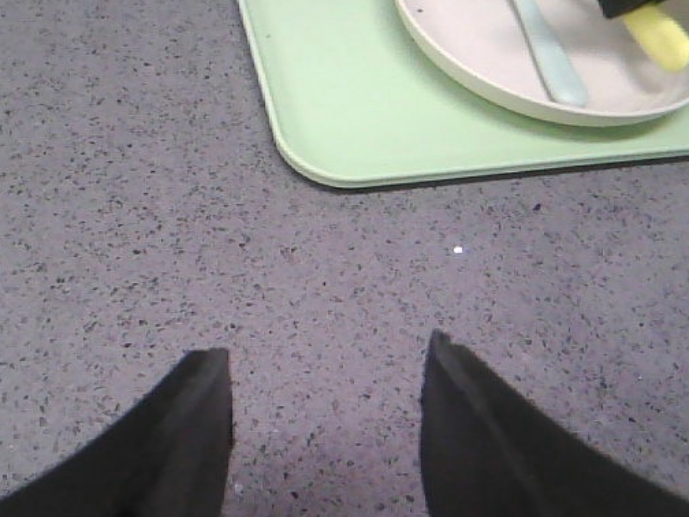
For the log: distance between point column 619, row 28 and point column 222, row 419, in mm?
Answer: 403 millimetres
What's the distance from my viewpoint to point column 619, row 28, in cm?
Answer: 42.1 centimetres
